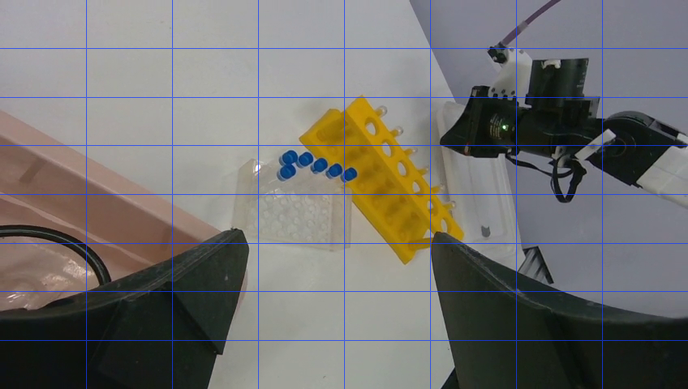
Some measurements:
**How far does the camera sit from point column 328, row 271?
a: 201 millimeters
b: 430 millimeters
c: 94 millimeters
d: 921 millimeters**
b: 430 millimeters

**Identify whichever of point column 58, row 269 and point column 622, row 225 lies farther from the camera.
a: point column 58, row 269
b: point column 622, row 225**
b: point column 622, row 225

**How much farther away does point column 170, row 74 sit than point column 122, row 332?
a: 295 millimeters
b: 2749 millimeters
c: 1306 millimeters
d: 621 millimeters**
a: 295 millimeters

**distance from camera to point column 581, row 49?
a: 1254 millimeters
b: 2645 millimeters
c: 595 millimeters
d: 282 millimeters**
c: 595 millimeters

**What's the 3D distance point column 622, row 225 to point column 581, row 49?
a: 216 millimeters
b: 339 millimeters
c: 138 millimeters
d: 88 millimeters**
b: 339 millimeters

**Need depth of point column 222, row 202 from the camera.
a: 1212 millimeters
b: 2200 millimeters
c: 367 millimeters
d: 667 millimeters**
c: 367 millimeters

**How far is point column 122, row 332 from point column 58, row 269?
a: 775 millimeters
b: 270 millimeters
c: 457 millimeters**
b: 270 millimeters

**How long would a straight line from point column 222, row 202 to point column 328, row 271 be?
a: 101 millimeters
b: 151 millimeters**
b: 151 millimeters

